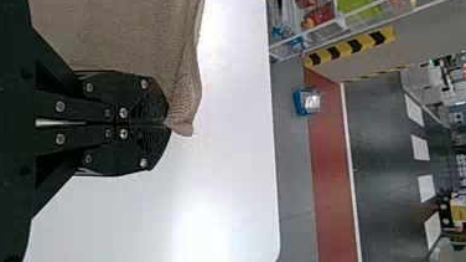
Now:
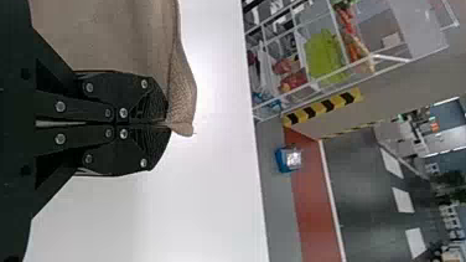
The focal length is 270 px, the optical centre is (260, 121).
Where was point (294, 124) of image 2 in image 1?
[315, 65]
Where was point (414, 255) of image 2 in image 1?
[423, 199]
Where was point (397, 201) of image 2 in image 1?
[414, 149]
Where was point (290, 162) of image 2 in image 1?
[308, 105]
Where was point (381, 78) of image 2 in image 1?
[421, 15]
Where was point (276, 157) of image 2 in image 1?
[295, 99]
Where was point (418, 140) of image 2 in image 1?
[446, 88]
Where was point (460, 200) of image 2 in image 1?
out of view
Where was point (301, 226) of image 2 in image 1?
[315, 169]
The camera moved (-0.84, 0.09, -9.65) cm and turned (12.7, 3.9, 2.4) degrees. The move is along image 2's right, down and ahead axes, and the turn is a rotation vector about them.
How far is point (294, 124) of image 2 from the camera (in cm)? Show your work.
In image 1: (315, 65)
Lens distortion: small
Without the rotation = (315, 65) rotated by (-12.7, -3.9, -2.4) degrees = (294, 124)
Disparity in x = 294 − 294 = 0 px, too small to triangulate
Depth by eye ≈ 277.0 cm
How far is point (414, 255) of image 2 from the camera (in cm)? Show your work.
In image 1: (423, 199)
Lens distortion: small
Without the rotation = (423, 199) rotated by (-12.7, -3.9, -2.4) degrees = (417, 257)
Disparity in x = 417 − 414 = 3 px, too small to triangulate
Depth by eye ≈ 562.8 cm
